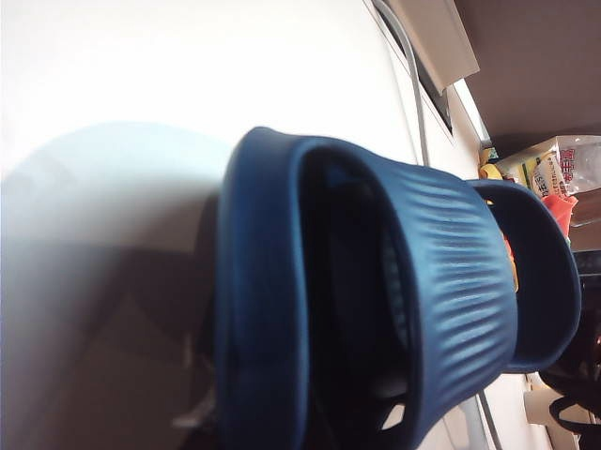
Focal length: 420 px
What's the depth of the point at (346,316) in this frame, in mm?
119 mm
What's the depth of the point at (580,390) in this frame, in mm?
365 mm
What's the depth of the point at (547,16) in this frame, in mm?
595 mm
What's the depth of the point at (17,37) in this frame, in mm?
113 mm
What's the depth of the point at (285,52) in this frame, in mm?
244 mm
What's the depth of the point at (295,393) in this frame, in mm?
81 mm
